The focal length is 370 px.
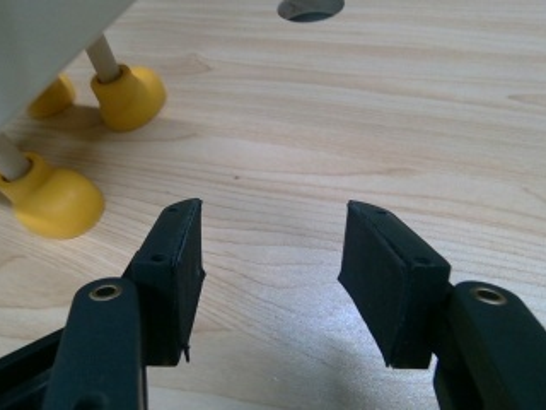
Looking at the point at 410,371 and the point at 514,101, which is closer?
the point at 410,371

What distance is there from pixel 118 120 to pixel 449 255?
18.3 cm

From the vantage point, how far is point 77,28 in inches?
5.07

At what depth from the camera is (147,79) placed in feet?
0.711

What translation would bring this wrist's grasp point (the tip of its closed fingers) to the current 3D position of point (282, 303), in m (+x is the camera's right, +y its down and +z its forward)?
(0.004, 0.031, 0.031)

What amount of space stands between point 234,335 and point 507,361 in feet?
0.327

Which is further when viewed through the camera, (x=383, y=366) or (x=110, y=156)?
(x=110, y=156)

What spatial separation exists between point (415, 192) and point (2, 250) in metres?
0.198

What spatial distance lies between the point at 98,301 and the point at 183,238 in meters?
0.023

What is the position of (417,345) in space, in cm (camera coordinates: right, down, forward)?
(2.9, 2.9, 7.8)

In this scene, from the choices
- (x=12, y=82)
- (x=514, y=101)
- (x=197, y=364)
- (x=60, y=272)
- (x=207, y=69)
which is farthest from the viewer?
(x=207, y=69)

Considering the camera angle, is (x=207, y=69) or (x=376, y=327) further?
(x=207, y=69)

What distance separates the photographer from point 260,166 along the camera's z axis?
18.7cm

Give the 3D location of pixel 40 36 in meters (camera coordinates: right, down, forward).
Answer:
(-0.077, -0.055, 0.115)

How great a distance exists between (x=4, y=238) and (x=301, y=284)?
15.0 cm

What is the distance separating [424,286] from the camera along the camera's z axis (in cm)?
7.3

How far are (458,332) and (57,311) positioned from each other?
0.151m

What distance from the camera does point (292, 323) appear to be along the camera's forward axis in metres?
0.139

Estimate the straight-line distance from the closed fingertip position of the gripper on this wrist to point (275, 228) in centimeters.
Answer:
5.2

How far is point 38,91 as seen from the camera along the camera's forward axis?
0.120m

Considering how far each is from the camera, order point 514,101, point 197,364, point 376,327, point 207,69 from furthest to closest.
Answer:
1. point 207,69
2. point 514,101
3. point 197,364
4. point 376,327

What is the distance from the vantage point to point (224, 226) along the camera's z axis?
0.550 feet

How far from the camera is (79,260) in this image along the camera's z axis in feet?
0.536

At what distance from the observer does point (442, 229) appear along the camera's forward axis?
157mm

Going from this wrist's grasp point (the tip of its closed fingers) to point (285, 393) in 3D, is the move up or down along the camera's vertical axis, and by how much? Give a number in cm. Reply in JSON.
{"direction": "down", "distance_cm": 5.7}

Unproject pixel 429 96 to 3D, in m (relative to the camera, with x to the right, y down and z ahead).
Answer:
(0.083, -0.058, 0.206)

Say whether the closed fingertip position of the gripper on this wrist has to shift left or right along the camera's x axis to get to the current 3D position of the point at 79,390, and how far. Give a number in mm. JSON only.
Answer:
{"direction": "left", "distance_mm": 24}
